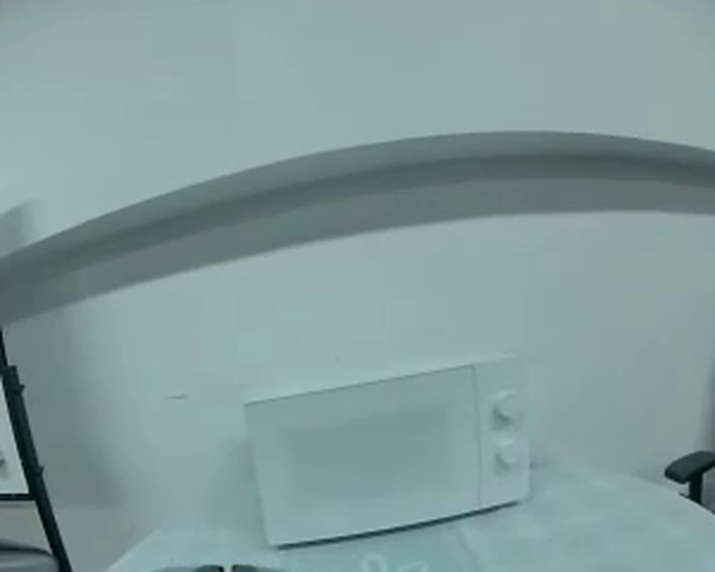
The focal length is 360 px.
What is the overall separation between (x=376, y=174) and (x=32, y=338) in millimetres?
1129

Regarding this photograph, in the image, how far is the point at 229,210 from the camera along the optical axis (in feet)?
3.087

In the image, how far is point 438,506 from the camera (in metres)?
0.515

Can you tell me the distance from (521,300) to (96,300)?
1172 millimetres

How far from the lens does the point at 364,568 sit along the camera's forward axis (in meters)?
0.410

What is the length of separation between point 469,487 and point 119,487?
95.5 centimetres

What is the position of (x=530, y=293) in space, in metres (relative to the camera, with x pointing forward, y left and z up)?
(0.998, -0.462, -0.003)

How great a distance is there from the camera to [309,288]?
3.055 ft

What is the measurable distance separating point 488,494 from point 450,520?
2.97 inches

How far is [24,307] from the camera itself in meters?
0.828

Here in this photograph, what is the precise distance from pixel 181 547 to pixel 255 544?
5.58 inches

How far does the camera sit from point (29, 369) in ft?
2.617

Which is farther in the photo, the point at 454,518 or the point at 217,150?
the point at 217,150

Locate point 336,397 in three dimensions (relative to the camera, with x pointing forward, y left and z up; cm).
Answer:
(50.2, 2.6, -15.7)

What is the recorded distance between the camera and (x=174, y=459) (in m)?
0.817

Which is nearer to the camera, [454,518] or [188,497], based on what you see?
[454,518]

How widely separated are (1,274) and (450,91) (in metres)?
1.337

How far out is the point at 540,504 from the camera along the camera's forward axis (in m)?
0.545

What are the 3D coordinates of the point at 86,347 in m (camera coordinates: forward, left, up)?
(0.835, 0.770, -0.139)

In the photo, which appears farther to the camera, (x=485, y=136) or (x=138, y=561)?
(x=485, y=136)

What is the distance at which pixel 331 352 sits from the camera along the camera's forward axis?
0.912m
